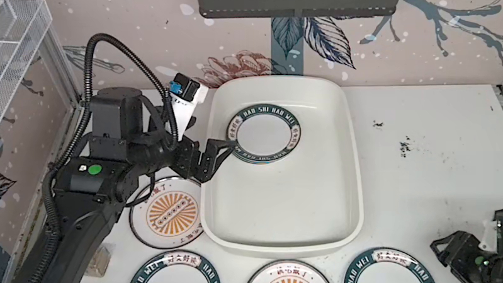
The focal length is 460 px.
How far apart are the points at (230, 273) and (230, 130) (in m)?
0.352
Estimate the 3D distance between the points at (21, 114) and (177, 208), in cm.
40.4
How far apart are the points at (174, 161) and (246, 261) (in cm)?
34.0
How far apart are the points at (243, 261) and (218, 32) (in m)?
0.563
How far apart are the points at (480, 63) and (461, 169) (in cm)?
31.5
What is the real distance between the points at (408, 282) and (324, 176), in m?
0.289
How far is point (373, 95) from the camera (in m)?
1.222
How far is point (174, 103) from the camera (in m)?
0.656
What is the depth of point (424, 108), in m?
1.201
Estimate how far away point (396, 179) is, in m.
1.080
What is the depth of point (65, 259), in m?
0.470
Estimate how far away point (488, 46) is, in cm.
117.4
